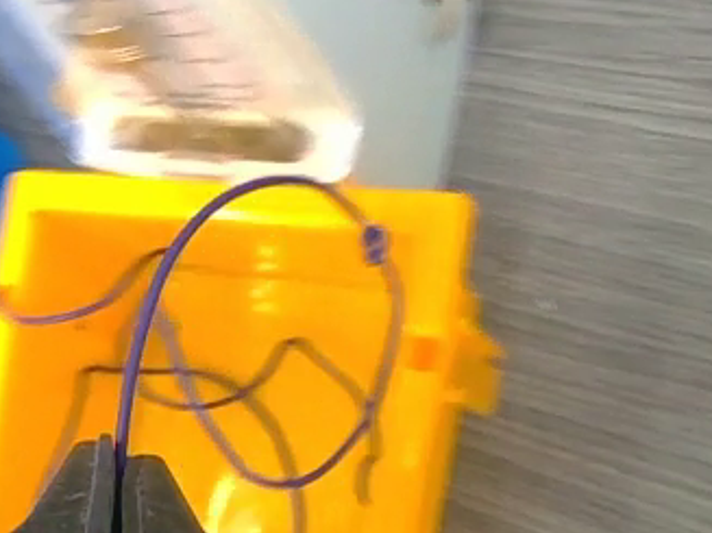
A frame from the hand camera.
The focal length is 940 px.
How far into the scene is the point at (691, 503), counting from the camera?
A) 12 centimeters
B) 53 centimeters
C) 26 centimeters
C
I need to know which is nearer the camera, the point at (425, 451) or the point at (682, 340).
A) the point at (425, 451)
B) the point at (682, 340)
A
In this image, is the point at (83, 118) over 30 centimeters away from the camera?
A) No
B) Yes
A
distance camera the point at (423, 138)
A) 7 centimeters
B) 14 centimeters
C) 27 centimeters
C
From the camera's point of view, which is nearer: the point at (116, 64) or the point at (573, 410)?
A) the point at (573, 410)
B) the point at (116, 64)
B
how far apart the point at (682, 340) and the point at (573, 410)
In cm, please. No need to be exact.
3 centimeters
